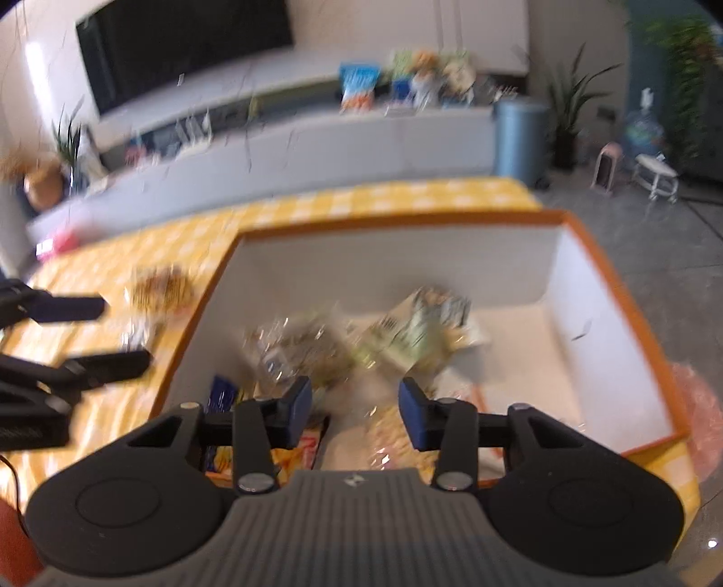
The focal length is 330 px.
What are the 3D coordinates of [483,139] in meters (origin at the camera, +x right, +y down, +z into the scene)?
(0.588, -0.761, 1.354)

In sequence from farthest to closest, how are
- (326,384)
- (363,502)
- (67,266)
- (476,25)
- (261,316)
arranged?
(476,25) > (67,266) > (261,316) > (326,384) > (363,502)

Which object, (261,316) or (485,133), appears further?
(485,133)

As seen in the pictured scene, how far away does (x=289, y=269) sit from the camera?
29.9 cm

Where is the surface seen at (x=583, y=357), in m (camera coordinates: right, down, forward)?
(0.182, 0.043, 0.226)

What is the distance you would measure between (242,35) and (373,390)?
1648mm

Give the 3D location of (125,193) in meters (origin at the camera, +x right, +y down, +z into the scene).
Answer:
(-1.258, -0.606, 1.461)

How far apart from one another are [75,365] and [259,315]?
197 millimetres

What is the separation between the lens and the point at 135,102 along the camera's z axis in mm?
1332

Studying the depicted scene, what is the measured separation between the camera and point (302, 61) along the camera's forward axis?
1.309 meters

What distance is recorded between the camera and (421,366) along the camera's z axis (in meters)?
0.228

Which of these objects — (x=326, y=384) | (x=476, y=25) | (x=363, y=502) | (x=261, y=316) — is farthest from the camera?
(x=476, y=25)

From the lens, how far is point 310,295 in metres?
0.319

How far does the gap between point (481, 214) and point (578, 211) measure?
4.152 feet

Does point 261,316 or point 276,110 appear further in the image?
point 276,110

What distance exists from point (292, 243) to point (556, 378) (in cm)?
25.7

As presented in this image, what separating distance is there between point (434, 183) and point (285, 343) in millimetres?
434

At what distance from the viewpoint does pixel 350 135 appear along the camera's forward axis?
53.86 inches

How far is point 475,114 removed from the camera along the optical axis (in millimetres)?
1278

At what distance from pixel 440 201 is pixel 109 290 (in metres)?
0.556

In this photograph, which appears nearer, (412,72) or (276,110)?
(412,72)

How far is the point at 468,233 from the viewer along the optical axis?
0.265 m

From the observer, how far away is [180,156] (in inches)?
54.31
